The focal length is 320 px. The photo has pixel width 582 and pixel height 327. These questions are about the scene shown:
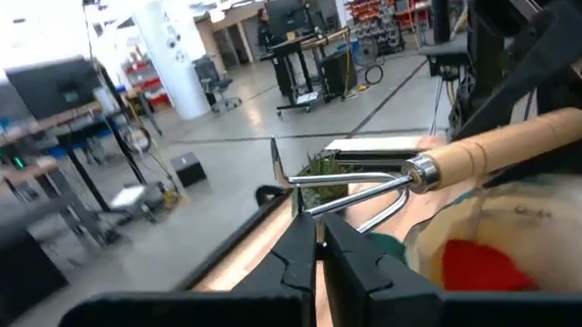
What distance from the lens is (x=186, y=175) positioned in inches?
129.28

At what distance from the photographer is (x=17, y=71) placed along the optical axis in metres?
2.35

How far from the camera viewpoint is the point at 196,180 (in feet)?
10.92

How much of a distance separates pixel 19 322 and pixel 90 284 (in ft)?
1.49

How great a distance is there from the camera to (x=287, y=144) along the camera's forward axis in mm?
3463

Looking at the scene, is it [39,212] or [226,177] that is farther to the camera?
[226,177]

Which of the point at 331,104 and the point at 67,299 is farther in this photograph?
the point at 331,104

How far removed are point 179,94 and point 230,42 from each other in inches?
51.15

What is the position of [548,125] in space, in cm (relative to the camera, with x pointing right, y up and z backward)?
(12.9, 1.9, -15.8)

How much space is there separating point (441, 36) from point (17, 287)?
2806mm

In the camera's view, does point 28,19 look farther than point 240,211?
Yes

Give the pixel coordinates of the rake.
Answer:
[434, 168]

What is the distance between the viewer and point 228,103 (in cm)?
591.4

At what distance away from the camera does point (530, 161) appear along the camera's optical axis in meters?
0.17

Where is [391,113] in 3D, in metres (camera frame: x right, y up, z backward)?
(1.059, 0.529, -3.382)

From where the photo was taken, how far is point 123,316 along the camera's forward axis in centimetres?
3.5

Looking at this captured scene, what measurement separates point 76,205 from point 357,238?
10.201 feet

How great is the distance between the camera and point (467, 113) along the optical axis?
0.53m
